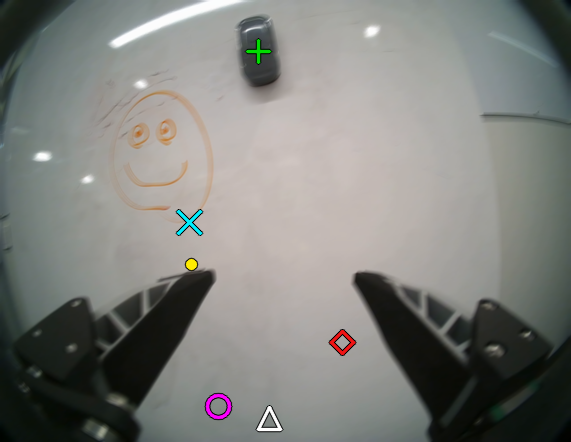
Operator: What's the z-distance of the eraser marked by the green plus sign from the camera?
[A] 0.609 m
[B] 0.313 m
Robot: B
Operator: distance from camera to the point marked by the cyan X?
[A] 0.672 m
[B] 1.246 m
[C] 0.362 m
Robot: C
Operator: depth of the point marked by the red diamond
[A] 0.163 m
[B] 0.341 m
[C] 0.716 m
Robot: B
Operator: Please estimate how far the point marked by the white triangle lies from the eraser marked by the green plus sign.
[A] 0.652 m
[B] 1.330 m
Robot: A
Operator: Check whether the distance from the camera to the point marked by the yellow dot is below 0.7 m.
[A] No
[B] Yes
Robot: B
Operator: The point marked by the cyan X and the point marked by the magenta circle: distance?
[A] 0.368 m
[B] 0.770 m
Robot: A
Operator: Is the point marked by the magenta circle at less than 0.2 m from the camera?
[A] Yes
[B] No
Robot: B
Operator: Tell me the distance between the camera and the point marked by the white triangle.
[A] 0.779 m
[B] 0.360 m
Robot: B
